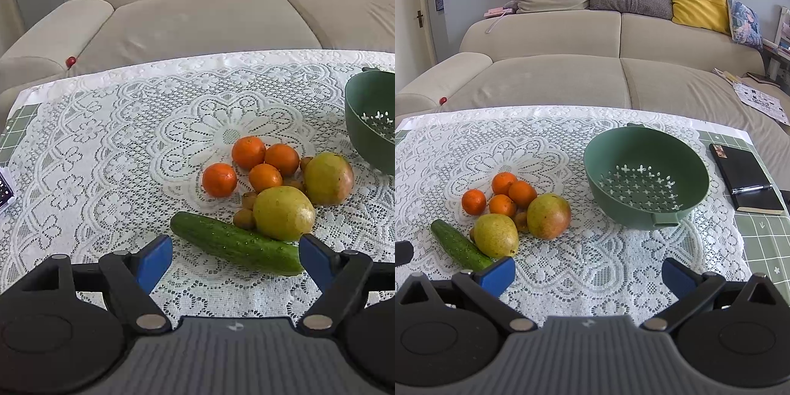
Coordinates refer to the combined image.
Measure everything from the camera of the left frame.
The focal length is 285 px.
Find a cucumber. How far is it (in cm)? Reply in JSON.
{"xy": [236, 243], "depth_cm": 29.3}
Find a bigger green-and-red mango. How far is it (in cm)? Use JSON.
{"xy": [328, 179], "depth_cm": 32.4}
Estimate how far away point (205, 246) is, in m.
0.305
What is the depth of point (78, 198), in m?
0.383
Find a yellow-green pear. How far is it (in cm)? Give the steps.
Pixel: (284, 212)
Edge pixels: (252, 207), (314, 219)
Apparent size = sqrt((314 - 252)^2 + (219 - 207)^2) = 63 px
Physical size: about 7.1 cm
Depth = focal length * physical size / apparent size = 285 * 7.1 / 63 = 32.1 cm
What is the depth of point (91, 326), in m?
0.054
